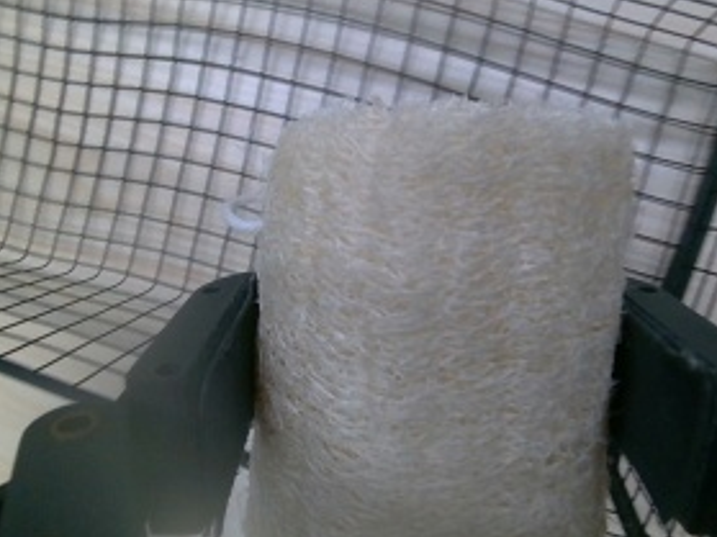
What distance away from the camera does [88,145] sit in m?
0.237

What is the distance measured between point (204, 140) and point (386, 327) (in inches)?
6.80

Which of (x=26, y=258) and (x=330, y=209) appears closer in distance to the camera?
(x=330, y=209)

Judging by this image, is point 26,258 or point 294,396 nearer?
point 294,396

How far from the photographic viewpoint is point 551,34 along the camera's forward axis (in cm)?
18.6

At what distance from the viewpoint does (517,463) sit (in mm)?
75

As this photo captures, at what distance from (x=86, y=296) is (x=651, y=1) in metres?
0.244

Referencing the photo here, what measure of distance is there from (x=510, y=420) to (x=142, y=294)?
198 mm

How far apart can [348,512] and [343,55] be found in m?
0.169

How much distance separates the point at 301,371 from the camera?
0.260 feet

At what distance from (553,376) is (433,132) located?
0.120 feet

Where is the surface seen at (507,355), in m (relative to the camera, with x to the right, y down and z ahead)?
(0.020, 0.012, 0.074)

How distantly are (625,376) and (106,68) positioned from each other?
0.228m

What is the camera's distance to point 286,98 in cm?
21.2

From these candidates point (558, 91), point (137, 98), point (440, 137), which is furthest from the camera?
point (137, 98)

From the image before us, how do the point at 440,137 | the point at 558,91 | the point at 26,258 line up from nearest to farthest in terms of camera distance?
the point at 440,137, the point at 558,91, the point at 26,258

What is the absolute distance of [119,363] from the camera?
24.5 centimetres

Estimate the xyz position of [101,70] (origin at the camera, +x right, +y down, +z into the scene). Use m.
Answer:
(-0.105, -0.081, 0.231)

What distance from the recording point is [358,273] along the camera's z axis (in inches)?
2.94

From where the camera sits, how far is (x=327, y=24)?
0.204 meters

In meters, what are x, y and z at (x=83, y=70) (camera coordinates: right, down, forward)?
(-0.113, -0.082, 0.234)

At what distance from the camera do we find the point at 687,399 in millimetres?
69
